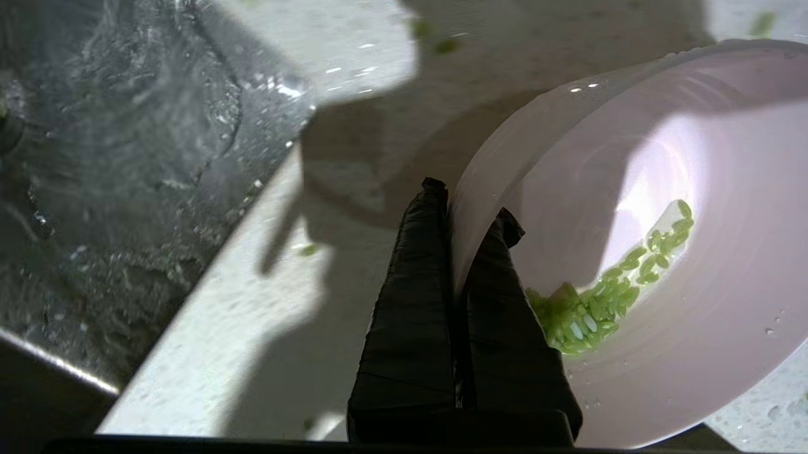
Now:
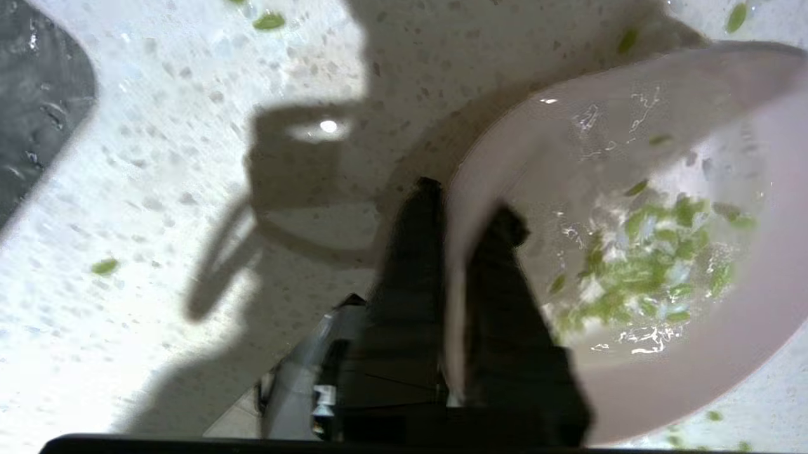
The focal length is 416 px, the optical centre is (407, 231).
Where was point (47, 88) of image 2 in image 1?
[277, 117]
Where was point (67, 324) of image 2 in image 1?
[272, 302]
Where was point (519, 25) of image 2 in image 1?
[658, 32]
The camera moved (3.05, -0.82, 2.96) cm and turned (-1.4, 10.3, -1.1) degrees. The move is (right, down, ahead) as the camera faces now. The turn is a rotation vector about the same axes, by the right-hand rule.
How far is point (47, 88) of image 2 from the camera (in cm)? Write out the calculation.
Match in image 1: (277, 117)
Lens distortion: small
Corrected for the turn = (277, 117) rotated by (1.4, -10.3, 1.1) degrees = (190, 93)
Disparity in x = 190 - 47 = 143 px
Pixels from centre = 190 - 407 = -217 px
Depth = (focal length * move right - pixels from centre * move ahead) / disparity = (416 * 3.05 - (-217) * 2.96) / 143 = (1268.8 - (-642.32)) / 143 = 1911.12 / 143 = 13.4 cm
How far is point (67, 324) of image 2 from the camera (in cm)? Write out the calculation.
Match in image 1: (272, 302)
Lens distortion: small
Corrected for the turn = (272, 302) rotated by (1.4, -10.3, 1.1) degrees = (183, 293)
Disparity in x = 183 - 67 = 116 px
Pixels from centre = 183 - 407 = -224 px
Depth = (focal length * move right - pixels from centre * move ahead) / disparity = (416 * 3.05 - (-224) * 2.96) / 116 = (1268.8 - (-663.04)) / 116 = 1931.84 / 116 = 16.7 cm
